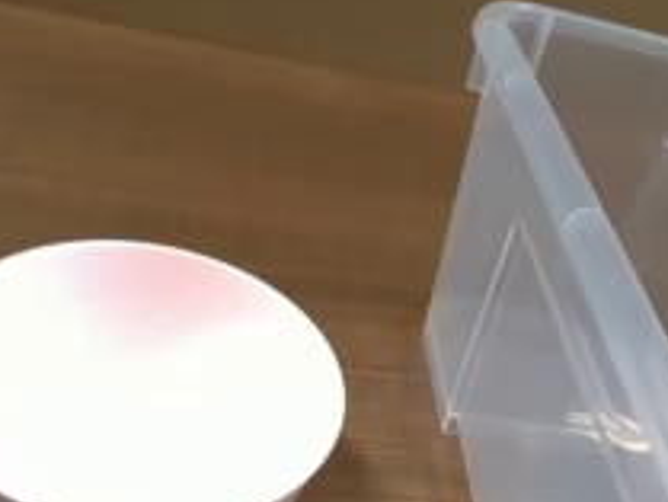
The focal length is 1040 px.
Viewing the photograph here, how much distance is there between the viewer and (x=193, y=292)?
35.1 cm

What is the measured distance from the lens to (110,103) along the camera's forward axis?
525 millimetres

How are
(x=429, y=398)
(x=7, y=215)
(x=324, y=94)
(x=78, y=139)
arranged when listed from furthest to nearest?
(x=324, y=94) → (x=78, y=139) → (x=7, y=215) → (x=429, y=398)

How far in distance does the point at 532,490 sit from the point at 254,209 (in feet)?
0.703

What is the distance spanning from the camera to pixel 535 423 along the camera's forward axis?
30.4cm

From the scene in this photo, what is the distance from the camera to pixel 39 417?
33.9 centimetres

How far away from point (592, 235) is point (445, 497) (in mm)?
138

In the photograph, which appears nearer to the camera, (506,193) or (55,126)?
(506,193)

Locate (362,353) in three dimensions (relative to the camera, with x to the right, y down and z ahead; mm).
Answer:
(12, 40, 410)

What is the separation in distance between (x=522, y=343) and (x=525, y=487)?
4.3 cm

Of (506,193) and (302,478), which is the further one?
(506,193)

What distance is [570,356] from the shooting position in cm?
27.3

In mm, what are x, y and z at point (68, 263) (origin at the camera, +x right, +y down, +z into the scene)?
(-83, 4, 340)

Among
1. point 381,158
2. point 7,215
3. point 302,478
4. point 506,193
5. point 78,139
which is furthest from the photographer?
point 381,158

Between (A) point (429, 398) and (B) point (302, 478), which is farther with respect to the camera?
(A) point (429, 398)

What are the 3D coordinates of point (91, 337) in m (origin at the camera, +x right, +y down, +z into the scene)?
(-0.078, 0.028, 0.350)

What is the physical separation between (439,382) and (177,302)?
0.355 feet

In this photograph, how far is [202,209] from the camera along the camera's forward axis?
0.466 meters

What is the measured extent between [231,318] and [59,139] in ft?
0.589

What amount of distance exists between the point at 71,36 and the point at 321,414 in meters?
0.341

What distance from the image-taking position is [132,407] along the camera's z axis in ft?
1.153

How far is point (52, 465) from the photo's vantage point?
328 millimetres

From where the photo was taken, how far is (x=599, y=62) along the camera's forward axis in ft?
1.270
